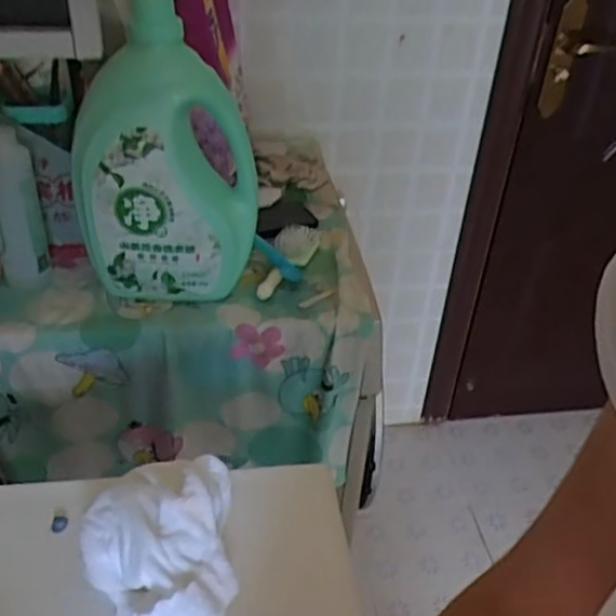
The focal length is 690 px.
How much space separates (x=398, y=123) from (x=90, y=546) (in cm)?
113.3

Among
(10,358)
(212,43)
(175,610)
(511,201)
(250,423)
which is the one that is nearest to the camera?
(175,610)

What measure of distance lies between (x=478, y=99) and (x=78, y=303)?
92.6 cm

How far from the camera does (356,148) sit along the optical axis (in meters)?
1.44

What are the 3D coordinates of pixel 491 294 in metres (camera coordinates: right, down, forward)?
(0.440, -0.032, 1.669)

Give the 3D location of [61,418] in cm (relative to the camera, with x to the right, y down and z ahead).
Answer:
(-33.7, 15.1, 93.3)

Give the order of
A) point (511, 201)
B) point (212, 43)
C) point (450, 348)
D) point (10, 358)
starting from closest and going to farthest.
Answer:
1. point (10, 358)
2. point (212, 43)
3. point (511, 201)
4. point (450, 348)

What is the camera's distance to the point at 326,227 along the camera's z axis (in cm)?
110.8

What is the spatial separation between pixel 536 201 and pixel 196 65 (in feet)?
3.11

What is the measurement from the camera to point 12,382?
882 millimetres

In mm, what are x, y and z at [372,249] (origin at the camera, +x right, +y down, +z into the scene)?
(145, -133, 1572)

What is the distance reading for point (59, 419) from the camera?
93.3cm

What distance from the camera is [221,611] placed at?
512 millimetres

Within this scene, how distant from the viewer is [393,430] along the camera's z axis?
1892 mm

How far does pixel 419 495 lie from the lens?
5.710ft

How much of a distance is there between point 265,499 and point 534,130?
3.385ft

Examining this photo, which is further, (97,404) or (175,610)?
(97,404)

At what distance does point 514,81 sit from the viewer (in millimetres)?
1342

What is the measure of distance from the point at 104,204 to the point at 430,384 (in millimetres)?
1210

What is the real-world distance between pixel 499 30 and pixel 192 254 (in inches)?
33.48

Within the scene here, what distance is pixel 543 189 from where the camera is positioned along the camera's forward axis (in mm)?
1489

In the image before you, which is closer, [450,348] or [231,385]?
[231,385]
